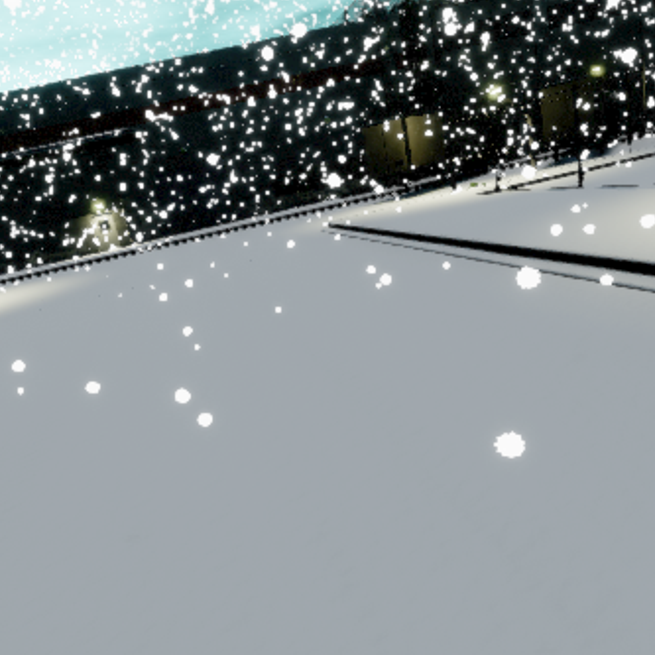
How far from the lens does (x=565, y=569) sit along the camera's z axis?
367 cm

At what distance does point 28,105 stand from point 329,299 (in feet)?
117

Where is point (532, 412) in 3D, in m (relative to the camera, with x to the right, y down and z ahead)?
(1.79, 0.77, 5.81)

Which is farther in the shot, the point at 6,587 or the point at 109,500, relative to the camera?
the point at 109,500

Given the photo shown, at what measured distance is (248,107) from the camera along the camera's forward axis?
4266cm

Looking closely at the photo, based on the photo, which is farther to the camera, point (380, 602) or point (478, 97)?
point (478, 97)

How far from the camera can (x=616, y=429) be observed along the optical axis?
5.25 m

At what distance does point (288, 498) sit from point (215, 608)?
1.31m

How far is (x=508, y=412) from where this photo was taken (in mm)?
5896

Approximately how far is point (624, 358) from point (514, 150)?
40.6 m

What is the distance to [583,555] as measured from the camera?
3.78 metres

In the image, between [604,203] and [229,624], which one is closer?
[229,624]

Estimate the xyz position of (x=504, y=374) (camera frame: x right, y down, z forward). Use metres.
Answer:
(1.82, 0.51, 6.84)

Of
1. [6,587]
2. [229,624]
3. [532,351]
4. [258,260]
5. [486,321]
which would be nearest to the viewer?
[229,624]

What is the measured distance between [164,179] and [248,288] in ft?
97.7

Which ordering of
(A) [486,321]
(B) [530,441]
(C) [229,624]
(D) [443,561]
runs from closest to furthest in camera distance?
(C) [229,624], (D) [443,561], (B) [530,441], (A) [486,321]

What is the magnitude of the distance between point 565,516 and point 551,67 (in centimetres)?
4947

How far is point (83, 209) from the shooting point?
1626 inches

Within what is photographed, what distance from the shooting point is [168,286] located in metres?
19.3

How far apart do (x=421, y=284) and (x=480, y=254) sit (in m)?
2.08

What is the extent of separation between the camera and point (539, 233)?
44.5 feet

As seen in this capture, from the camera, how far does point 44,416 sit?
8.38 metres

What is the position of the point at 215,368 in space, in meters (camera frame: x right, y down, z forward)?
(-1.68, 0.62, 9.12)
